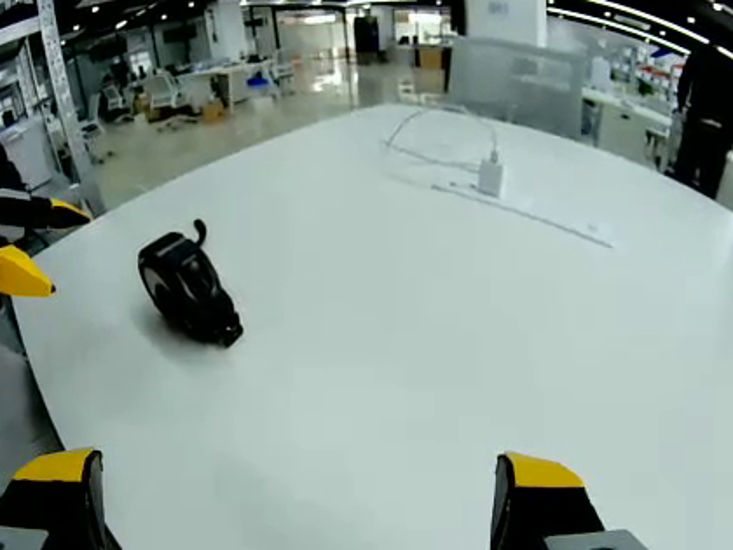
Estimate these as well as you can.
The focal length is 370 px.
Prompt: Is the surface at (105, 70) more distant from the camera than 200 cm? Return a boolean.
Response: True

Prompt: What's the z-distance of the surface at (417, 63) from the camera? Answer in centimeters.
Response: Close to 529.8 cm.

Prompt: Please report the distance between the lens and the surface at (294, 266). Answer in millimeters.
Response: That's 394 mm.

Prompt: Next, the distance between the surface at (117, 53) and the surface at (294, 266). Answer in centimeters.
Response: It comes to 623.1 cm.

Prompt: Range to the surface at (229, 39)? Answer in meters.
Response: Close to 4.717 m.

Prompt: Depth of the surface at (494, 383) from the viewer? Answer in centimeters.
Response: 27.2 cm or so.

